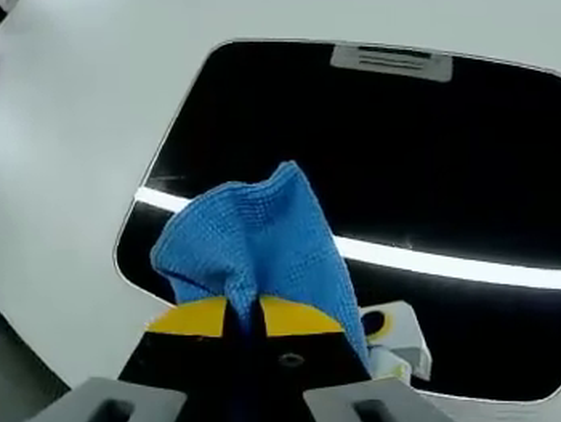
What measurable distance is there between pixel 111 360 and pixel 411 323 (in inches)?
5.73

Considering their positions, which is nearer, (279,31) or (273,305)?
(273,305)

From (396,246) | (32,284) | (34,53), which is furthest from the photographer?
(34,53)

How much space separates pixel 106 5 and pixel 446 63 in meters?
0.346

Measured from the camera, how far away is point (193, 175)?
0.173 meters

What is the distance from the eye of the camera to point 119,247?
169 millimetres

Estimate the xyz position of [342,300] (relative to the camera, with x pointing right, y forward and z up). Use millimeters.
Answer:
(23, 119, -33)

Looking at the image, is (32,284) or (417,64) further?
(32,284)

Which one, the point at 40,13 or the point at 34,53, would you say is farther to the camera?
the point at 40,13

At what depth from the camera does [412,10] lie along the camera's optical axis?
17.9 cm

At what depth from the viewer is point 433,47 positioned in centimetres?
16.6

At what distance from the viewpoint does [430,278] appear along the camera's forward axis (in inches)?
5.03

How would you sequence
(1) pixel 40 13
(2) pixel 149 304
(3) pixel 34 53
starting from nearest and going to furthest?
(2) pixel 149 304
(3) pixel 34 53
(1) pixel 40 13

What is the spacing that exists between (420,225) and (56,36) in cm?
42.3

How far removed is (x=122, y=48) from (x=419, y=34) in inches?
9.26

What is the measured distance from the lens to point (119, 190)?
18.9 centimetres

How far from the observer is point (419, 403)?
61 mm

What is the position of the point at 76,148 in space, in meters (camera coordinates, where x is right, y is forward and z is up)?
(-0.150, 0.213, 0.042)

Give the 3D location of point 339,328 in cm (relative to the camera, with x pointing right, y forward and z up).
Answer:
(1.8, 9.7, -3.6)

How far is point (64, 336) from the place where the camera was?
0.163 metres

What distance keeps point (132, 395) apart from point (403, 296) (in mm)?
105

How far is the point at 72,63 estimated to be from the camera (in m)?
0.259

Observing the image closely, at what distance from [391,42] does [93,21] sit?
0.306 metres
